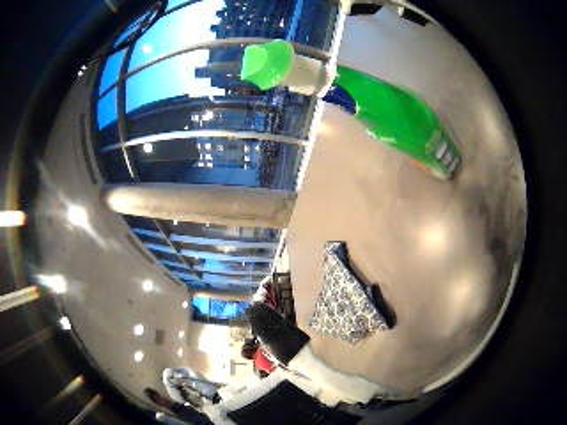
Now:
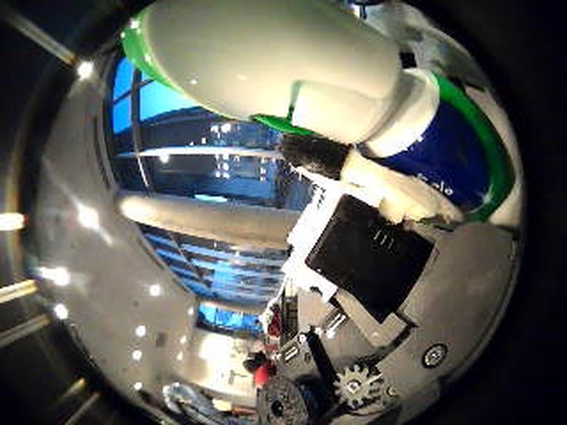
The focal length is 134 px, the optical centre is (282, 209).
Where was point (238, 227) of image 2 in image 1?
[226, 208]
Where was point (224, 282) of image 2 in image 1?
[215, 271]
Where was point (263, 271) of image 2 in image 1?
[252, 256]
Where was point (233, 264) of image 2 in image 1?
[222, 251]
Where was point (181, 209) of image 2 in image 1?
[167, 195]
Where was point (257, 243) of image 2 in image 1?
[245, 223]
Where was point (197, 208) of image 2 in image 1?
[183, 192]
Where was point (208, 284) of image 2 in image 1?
[199, 274]
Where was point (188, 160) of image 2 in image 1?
[172, 146]
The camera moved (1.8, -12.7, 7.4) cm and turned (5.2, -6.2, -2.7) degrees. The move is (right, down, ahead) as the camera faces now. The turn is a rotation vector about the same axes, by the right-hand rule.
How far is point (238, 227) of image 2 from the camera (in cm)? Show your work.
Same point in image 1: (226, 208)
Lens distortion: small
With the camera's turn undone = (226, 208) rotated by (-5.2, 6.2, 2.7) degrees = (242, 218)
Disparity in y = 218 − 227 = -9 px, too small to triangulate
Depth ≈ 166.7 cm
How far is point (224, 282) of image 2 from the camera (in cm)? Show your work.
Same point in image 1: (215, 271)
Lens distortion: too large to triangulate
Depth ≈ 442.0 cm
